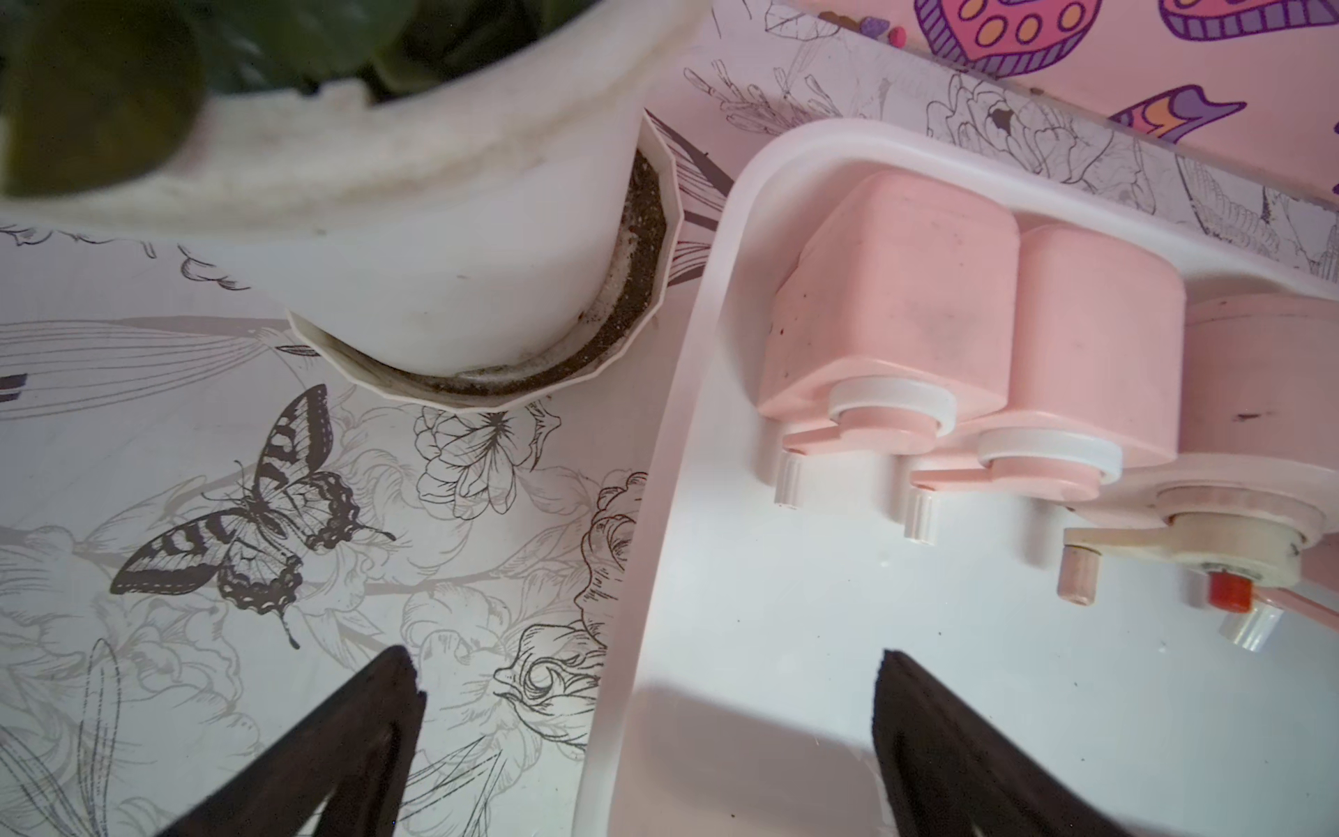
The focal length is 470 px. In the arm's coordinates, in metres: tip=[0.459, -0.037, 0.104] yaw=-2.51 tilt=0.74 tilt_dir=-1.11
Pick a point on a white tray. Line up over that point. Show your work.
White tray: at (1188, 730)
Where the gripper would land: (635, 652)
Gap right in the picture ≈ 0.242 m
Gap up in the picture ≈ -0.048 m
Picture right, in the arm's axes = (cos(yaw), sin(yaw)) = (cos(-2.51), sin(-2.51)) = (-0.807, -0.590)
Picture up, in the arm's axes = (-sin(yaw), cos(yaw)) = (0.590, -0.807)
Move = gap right * picture right + gap up * picture up = 0.242 * (-0.807, -0.590) + (-0.048) * (0.590, -0.807) = (-0.224, -0.104) m
Goal = tip + move = (0.459, -0.037) + (-0.224, -0.104) = (0.235, -0.141) m
Length of the move = sqrt((-0.224)^2 + (-0.104)^2) = 0.247 m
Already lined up (within 0.02 m)? 0.247 >= 0.02, so no
